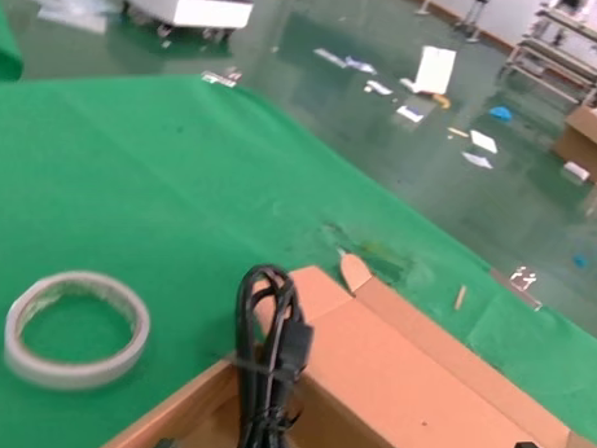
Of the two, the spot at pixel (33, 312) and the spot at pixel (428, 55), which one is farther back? spot at pixel (428, 55)
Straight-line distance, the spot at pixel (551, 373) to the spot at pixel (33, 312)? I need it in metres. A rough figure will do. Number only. 0.5
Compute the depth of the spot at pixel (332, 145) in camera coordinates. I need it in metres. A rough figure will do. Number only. 2.7
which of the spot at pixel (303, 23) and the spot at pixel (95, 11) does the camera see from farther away spot at pixel (303, 23)
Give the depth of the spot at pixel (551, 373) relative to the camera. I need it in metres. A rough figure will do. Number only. 0.5
